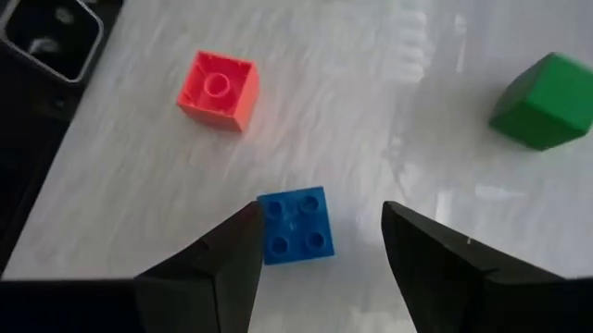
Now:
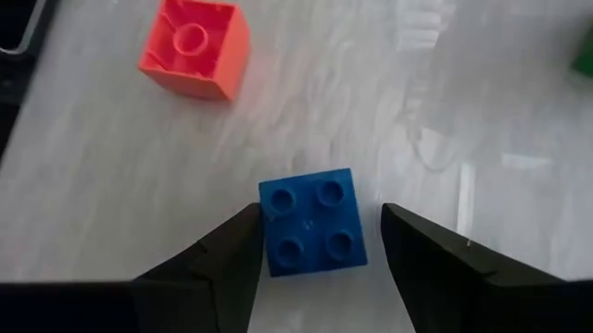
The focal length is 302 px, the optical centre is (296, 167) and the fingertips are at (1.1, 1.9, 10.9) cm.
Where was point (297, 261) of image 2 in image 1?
[284, 253]
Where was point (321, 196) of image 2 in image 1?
[302, 206]
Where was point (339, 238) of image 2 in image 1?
[315, 236]
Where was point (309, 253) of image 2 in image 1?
[293, 247]
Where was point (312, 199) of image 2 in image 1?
[297, 208]
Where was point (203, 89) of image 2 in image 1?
[223, 122]
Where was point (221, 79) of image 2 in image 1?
[238, 116]
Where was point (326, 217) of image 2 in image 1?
[306, 221]
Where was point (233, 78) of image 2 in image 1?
[246, 115]
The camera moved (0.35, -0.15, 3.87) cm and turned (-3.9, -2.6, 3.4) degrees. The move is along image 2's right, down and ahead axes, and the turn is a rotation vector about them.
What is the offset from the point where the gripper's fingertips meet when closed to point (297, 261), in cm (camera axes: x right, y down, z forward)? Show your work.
Same point in image 1: (284, 253)
Lens distortion: small
Corrected for the turn = (284, 253) rotated by (3.9, 2.6, -3.4) degrees = (302, 231)
Disparity in y = 231 - 261 = -30 px
Pixels from centre = 231 - 167 = 64 px
Depth = (focal length * move down - pixels from centre * move ahead) / disparity = (302 * (-0.15) - 64 * 3.87) / (-30) = (-45.3 - 247.68) / (-30) = -292.98 / (-30) = 9.8 cm
Right of the camera = (x - centre x) * depth / focal length = (297 - 296) * 9.8 / 302 = 0.0 cm
Down from the camera = (y - centre y) * depth / focal length = (261 - 167) * 9.8 / 302 = 3.1 cm
Offset = (right, down, depth) - fingertips = (0.0, 3.1, 9.8) - (1.1, 1.9, 10.9) = (-1.1, 1.2, -1.1) cm
Between the fingers? yes
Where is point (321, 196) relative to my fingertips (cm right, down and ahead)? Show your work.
Same point in image 1: (302, 206)
Lens distortion: small
Corrected for the turn = (302, 206) rotated by (3.9, 2.6, -3.4) degrees = (317, 184)
Disparity in y = 184 - 196 = -12 px
Pixels from centre = 184 - 167 = 17 px
Depth = (focal length * move down - pixels from centre * move ahead) / disparity = (302 * (-0.15) - 17 * 3.87) / (-12) = (-45.3 - 65.79) / (-12) = -111.09 / (-12) = 9.3 cm
Right of the camera = (x - centre x) * depth / focal length = (321 - 296) * 9.3 / 302 = 0.8 cm
Down from the camera = (y - centre y) * depth / focal length = (196 - 167) * 9.3 / 302 = 0.9 cm
Offset = (right, down, depth) - fingertips = (0.8, 0.9, 9.3) - (1.1, 1.9, 10.9) = (-0.3, -1.0, -1.6) cm
Between the fingers? maybe
